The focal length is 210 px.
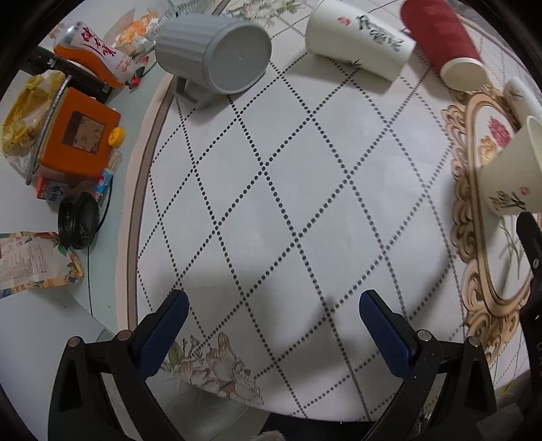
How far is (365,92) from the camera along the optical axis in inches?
5.74

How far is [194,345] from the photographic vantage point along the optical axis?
172 mm

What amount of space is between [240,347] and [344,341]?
0.088 metres

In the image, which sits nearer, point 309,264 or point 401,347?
point 401,347

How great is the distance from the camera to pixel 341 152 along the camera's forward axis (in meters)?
0.150

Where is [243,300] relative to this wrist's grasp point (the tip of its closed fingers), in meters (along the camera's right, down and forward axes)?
(-0.024, 0.023, 0.031)

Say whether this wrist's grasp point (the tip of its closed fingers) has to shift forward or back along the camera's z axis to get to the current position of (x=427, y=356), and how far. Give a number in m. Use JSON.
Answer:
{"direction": "back", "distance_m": 0.080}

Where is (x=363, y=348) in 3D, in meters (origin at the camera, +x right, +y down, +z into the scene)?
(0.074, 0.096, 0.136)

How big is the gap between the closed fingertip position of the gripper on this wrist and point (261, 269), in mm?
31

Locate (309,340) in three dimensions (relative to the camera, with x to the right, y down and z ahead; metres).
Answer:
(0.029, 0.088, 0.147)

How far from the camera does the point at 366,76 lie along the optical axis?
0.477 ft

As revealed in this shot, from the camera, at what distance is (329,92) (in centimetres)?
15.4

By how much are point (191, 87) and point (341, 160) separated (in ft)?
0.624

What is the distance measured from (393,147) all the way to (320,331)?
0.524 ft

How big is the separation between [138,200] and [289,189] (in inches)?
6.58

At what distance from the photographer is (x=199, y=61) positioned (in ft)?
0.385

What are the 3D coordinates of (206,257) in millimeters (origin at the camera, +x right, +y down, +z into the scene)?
(-57, 24, 172)

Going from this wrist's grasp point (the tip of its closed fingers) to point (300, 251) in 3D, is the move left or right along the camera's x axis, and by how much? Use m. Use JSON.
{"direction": "right", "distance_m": 0.021}

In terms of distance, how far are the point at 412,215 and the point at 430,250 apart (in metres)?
0.032

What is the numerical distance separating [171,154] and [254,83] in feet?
0.372

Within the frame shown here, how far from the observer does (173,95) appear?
19.9 cm

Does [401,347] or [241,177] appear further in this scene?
[241,177]

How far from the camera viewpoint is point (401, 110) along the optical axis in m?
0.137

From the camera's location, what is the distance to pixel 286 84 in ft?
0.537
